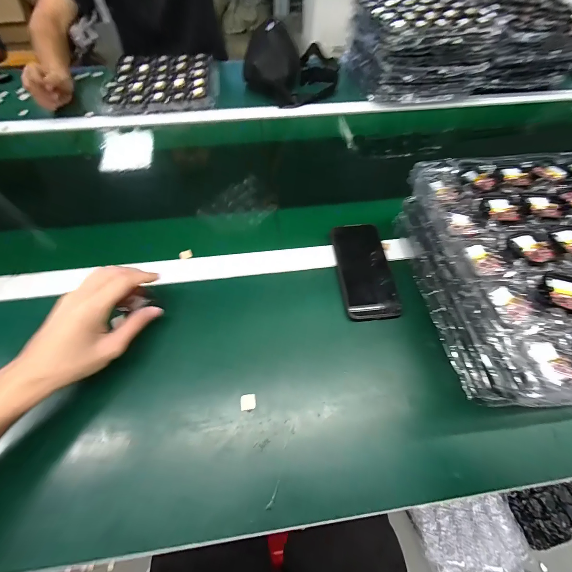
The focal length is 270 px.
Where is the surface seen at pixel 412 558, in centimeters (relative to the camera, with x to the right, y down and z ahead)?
(37.3, 80.3, 80.0)

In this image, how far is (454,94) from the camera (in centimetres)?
67.3

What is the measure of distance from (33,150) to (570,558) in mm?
2044

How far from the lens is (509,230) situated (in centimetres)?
31.1

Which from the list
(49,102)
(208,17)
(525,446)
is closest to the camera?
(525,446)

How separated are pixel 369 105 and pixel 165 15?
71.7 centimetres

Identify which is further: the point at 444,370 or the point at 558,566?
the point at 558,566

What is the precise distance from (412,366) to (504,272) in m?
0.158

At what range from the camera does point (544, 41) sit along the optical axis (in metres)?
0.635

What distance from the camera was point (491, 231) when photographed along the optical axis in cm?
31.0

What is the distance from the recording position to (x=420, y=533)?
30.88 inches

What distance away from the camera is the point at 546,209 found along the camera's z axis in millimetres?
327

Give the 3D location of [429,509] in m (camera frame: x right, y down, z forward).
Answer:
(0.422, 0.657, 0.798)

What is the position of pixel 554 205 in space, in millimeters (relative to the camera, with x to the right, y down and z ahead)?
(324, -96, 327)

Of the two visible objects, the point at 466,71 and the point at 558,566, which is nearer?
the point at 466,71

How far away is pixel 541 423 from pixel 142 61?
109.3cm

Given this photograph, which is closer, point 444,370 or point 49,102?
point 444,370

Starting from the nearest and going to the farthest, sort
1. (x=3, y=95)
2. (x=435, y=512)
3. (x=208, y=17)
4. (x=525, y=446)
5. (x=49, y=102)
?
(x=525, y=446) → (x=49, y=102) → (x=3, y=95) → (x=435, y=512) → (x=208, y=17)

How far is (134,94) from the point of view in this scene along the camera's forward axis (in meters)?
0.638

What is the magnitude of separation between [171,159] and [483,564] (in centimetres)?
168.3

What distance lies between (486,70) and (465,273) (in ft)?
2.290

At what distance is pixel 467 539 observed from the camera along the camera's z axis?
0.763 meters

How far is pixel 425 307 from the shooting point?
0.378 metres
